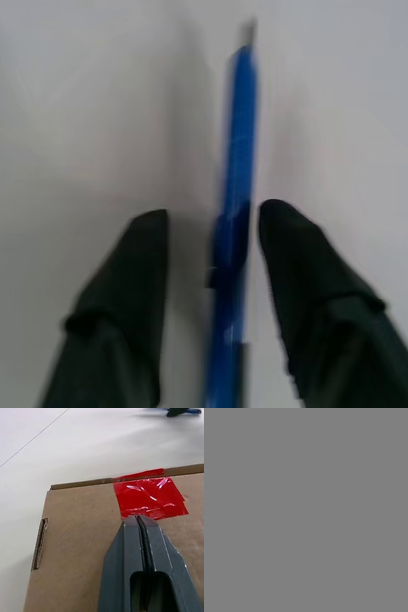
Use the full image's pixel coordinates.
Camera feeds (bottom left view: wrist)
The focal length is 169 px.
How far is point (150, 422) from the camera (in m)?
0.32
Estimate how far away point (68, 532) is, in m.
0.10
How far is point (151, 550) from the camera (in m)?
0.06
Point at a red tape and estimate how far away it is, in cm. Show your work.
Position in the image: (150, 496)
Opposite edges: (118, 503), (181, 495)
Size in pixels = sqrt((181 - 118)^2 + (503 - 495)^2) = 64 px
Actual size ≈ 4.6 cm
Depth = focal length * actual size / size in pixels = 169 * 4.6 / 64 = 12.1 cm
